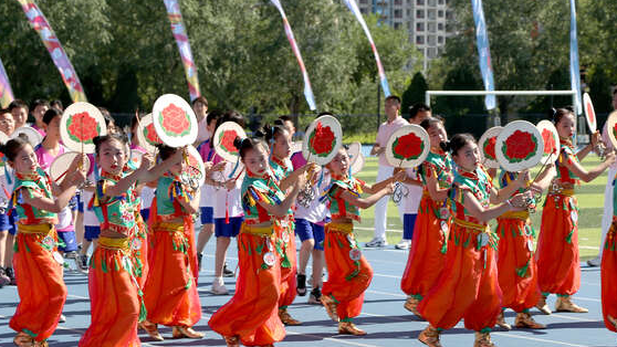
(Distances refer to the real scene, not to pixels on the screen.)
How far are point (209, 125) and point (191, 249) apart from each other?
7.91 ft

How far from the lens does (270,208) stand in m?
8.23

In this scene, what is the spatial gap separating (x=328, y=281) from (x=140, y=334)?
5.30 ft

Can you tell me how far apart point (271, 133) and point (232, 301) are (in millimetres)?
1838

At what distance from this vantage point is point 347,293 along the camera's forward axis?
360 inches

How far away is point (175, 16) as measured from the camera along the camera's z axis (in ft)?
74.0

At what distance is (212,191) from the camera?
12147 millimetres

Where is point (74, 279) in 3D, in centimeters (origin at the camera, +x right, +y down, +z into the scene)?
(-259, 117, 1225)

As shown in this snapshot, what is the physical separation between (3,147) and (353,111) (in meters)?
45.0

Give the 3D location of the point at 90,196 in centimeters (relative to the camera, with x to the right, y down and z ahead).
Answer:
(-241, 25, 1218)

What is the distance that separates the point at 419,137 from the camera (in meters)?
9.06

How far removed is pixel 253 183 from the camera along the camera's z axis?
830cm

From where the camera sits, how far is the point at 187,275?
8.91 m

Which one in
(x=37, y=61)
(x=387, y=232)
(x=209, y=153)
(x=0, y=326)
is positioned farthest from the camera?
(x=37, y=61)

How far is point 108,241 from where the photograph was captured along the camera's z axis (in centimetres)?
760

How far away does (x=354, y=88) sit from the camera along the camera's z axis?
50712 mm

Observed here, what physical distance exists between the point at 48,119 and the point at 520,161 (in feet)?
15.9

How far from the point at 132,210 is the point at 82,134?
899 mm

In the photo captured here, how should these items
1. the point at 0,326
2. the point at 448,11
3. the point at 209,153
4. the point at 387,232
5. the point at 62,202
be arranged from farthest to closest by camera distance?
the point at 448,11 → the point at 387,232 → the point at 209,153 → the point at 0,326 → the point at 62,202

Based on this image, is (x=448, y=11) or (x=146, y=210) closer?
(x=146, y=210)

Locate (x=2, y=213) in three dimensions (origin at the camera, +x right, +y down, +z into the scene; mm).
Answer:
(-3075, 408, 11088)

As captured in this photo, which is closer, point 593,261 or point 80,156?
point 80,156

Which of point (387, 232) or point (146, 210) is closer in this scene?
point (146, 210)
